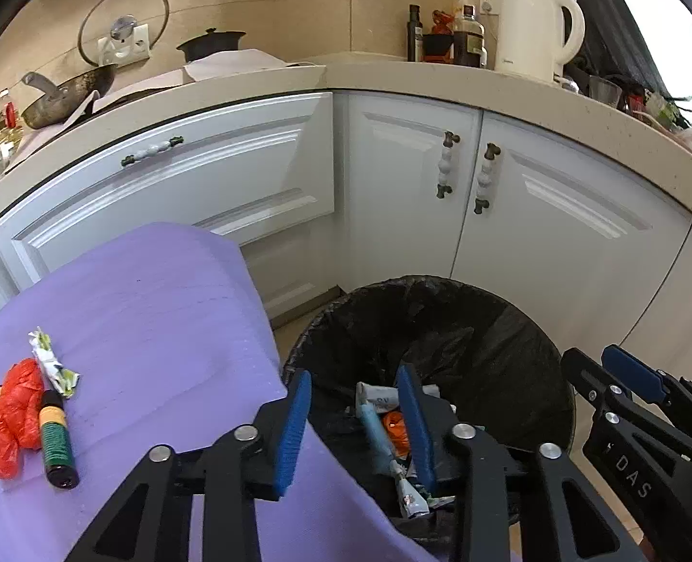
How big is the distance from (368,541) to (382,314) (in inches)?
10.29

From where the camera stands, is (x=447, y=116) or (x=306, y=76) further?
(x=306, y=76)

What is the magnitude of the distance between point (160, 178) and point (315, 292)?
59.6cm

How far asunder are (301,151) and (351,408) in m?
0.526

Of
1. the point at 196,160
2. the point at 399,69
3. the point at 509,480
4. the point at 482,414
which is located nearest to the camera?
the point at 509,480

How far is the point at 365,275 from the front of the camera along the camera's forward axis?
2.663ft

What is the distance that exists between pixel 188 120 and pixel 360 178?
1.312ft

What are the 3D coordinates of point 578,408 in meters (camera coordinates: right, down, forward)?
(0.418, 0.219, 0.371)

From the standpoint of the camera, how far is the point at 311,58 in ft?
2.444

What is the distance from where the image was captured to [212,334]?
6.83 inches

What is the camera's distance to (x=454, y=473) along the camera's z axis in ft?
0.196

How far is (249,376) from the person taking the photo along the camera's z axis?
150mm

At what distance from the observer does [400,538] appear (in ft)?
0.287

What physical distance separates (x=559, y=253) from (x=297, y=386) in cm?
41.6

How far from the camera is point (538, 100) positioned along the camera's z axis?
25.7cm

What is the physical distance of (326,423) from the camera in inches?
10.58

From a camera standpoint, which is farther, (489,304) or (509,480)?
(489,304)

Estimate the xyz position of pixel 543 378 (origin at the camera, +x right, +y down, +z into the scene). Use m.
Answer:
(0.197, 0.094, 0.235)

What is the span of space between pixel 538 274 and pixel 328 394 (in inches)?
14.03

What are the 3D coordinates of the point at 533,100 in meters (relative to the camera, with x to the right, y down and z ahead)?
(0.230, -0.232, 0.263)

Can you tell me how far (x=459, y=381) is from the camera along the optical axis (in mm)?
316

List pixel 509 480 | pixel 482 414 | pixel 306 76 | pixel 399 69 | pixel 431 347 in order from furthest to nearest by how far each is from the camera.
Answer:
pixel 306 76, pixel 399 69, pixel 431 347, pixel 482 414, pixel 509 480

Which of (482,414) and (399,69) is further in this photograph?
(399,69)
